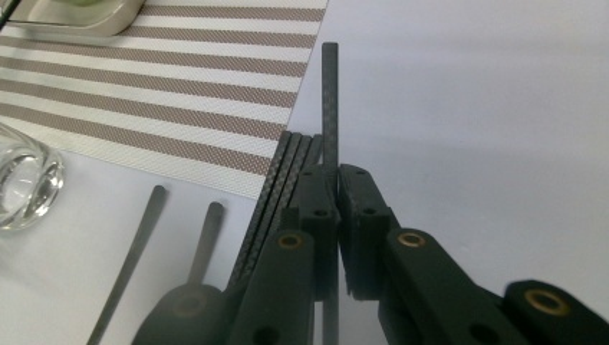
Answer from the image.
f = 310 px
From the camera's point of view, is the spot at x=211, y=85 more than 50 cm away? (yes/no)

No

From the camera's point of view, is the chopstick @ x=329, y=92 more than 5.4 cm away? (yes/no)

Yes

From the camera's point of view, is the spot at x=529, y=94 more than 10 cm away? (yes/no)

Yes

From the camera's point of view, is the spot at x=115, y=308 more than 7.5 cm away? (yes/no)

Yes

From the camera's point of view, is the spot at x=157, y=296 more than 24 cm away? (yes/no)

No

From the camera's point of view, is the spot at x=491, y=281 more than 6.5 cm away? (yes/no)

Yes

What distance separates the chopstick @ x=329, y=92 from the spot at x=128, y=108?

18 cm

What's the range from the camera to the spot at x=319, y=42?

21 cm

